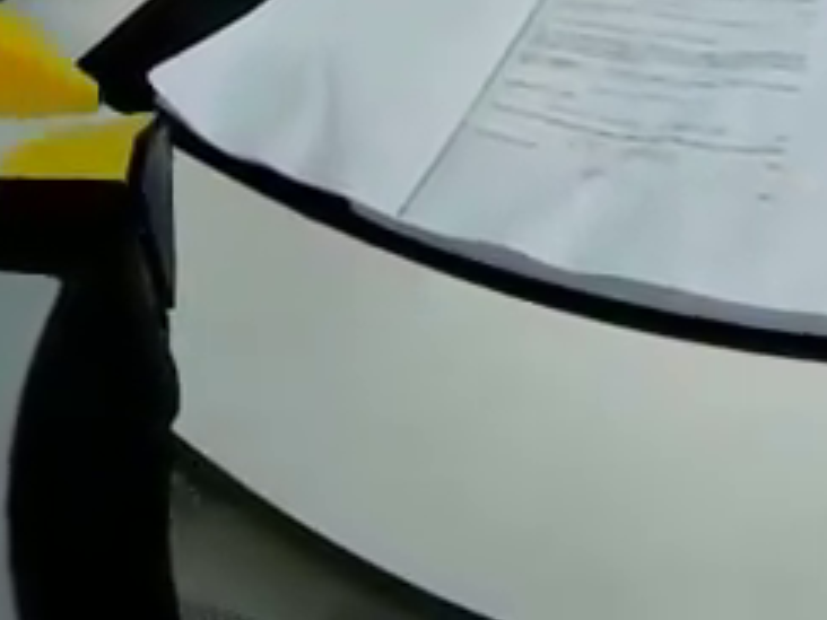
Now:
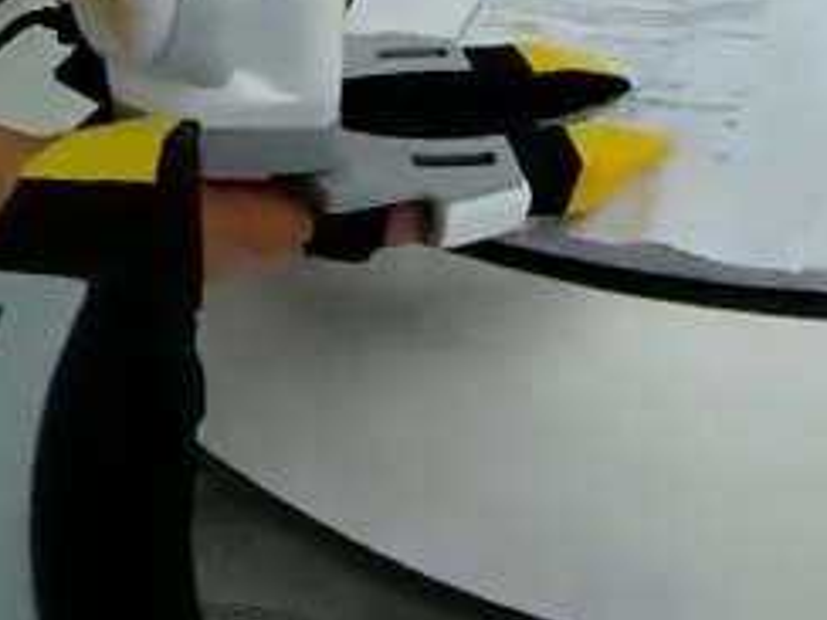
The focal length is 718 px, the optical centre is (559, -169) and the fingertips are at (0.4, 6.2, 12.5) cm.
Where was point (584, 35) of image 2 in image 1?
[623, 74]
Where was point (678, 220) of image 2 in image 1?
[714, 262]
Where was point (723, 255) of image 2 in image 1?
[756, 299]
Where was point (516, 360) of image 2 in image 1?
[538, 390]
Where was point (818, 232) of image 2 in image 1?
out of view
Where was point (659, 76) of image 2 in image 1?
[699, 119]
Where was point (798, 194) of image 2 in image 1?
out of view
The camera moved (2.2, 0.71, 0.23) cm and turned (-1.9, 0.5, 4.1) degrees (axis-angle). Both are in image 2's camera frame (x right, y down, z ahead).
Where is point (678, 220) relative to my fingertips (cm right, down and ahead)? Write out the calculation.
In image 1: (714, 262)
Lens distortion: too large to triangulate
Depth ≈ 21.4 cm
Right of the camera ≈ 4.0 cm
Down from the camera ≈ 13.1 cm
Offset = (right, down, depth) − fingertips = (4.0, 13.1, 21.4) − (0.4, 6.2, 12.5) = (3.6, 6.9, 8.9) cm
Would closing now pinch that exact spot? no
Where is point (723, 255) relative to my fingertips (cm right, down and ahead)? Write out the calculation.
In image 1: (756, 299)
Lens distortion: too large to triangulate
Depth ≈ 19.7 cm
Right of the camera ≈ 5.3 cm
Down from the camera ≈ 13.6 cm
Offset = (right, down, depth) − fingertips = (5.3, 13.6, 19.7) − (0.4, 6.2, 12.5) = (4.9, 7.4, 7.2) cm
Would closing now pinch that exact spot? no
